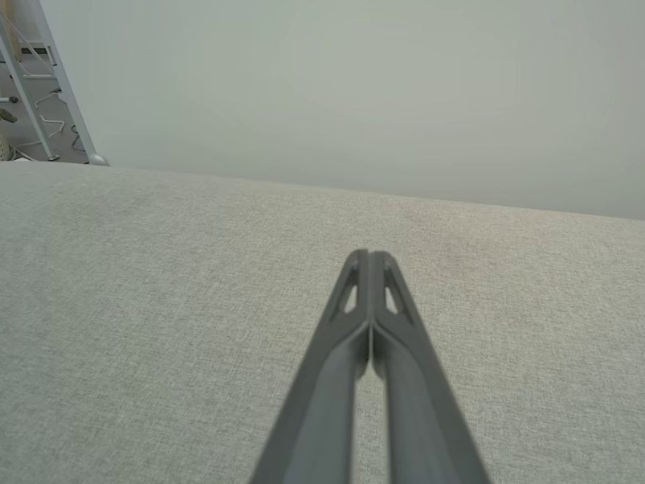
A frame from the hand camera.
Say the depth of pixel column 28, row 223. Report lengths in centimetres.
39.1cm
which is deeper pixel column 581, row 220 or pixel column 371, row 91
pixel column 371, row 91
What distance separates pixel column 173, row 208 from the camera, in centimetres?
40.2cm
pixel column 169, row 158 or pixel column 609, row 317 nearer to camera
pixel column 609, row 317
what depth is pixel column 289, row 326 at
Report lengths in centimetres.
26.9cm
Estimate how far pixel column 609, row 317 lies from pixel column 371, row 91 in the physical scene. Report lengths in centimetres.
41.0cm
